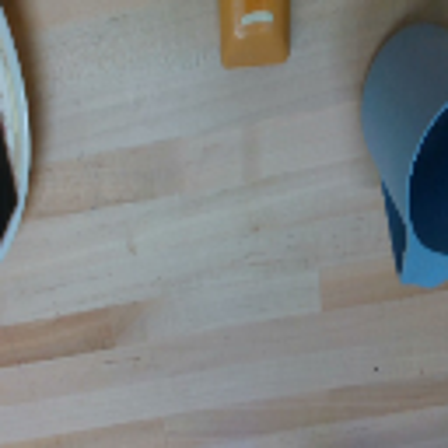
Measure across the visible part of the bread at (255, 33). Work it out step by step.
True size ≈ 4.2 cm
Opposite edges: (222, 33), (288, 33)
Size in the image = 288 - 222 = 66 px
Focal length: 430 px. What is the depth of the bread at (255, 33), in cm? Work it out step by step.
Depth = focal length × true size / size in the image = 430 × 4.2 / 66 = 27.4 cm
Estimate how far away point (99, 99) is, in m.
0.32
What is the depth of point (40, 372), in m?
0.41
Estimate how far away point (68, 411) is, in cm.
42.4
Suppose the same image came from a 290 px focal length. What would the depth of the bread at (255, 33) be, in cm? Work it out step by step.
Depth = focal length × true size / size in the image = 290 × 4.2 / 66 = 18.5 cm
